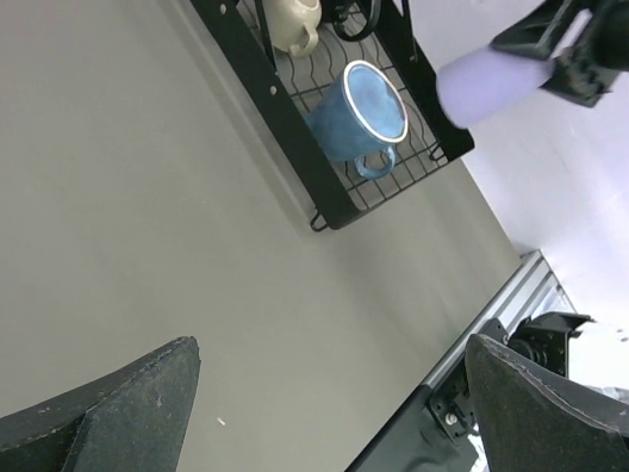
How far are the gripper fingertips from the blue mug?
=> 364 mm
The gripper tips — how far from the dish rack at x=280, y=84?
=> 394 mm
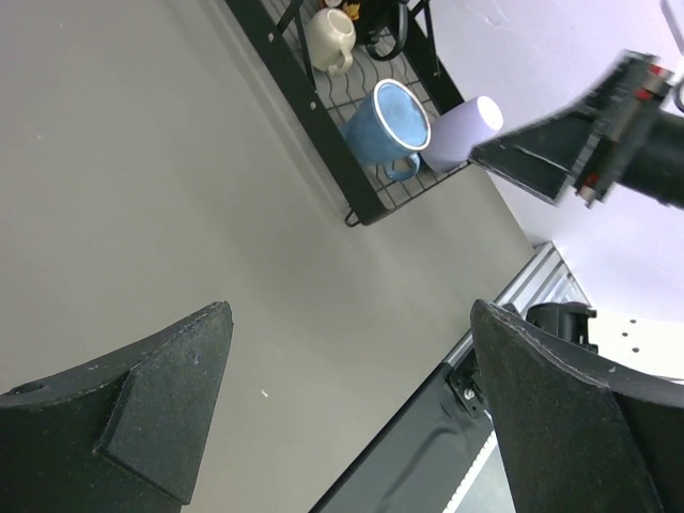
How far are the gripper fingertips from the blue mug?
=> 368 mm
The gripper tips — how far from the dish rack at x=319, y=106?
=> 396 mm
